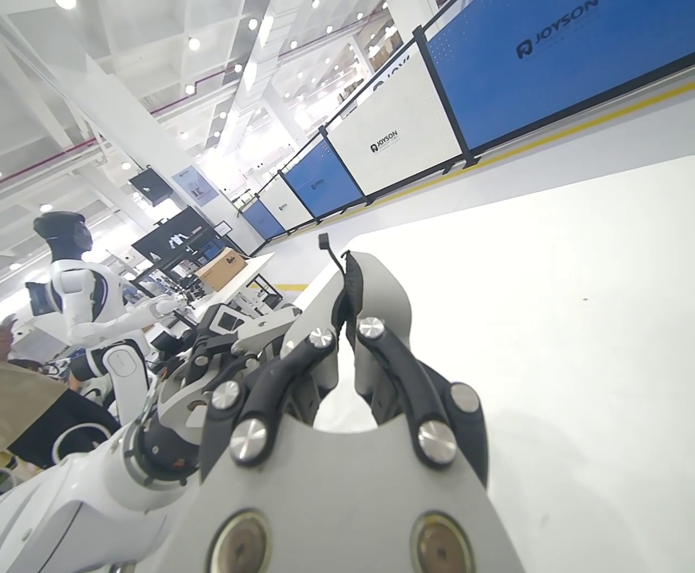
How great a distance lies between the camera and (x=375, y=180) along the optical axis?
9.521 feet

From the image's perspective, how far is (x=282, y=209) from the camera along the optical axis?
13.433 ft

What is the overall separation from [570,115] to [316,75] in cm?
483.0

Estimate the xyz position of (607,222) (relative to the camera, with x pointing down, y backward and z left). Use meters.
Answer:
(-0.053, -0.275, -0.277)

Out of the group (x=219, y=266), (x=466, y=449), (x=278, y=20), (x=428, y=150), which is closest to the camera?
(x=466, y=449)

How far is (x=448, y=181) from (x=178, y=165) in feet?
11.185

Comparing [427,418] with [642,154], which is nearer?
[427,418]

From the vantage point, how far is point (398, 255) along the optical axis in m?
0.494

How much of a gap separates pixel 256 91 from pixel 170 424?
5776 millimetres

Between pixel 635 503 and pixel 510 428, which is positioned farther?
pixel 510 428

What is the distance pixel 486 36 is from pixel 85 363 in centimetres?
293.2

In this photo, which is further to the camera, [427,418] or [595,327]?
[595,327]

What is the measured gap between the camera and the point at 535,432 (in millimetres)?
184

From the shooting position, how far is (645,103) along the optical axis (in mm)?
1373

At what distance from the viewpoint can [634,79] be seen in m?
1.416

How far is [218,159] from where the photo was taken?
4696mm

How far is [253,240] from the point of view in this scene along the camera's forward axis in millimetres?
3937

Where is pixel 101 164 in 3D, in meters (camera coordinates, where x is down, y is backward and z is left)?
(-1.542, -3.554, 3.874)

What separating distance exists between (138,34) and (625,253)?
4790 millimetres

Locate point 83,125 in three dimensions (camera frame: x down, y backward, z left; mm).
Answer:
(-1909, -3183, 3720)

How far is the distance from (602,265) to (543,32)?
208.6 centimetres

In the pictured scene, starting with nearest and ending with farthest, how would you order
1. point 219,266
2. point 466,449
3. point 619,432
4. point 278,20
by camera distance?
point 466,449 < point 619,432 < point 219,266 < point 278,20

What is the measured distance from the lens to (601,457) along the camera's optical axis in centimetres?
15.6
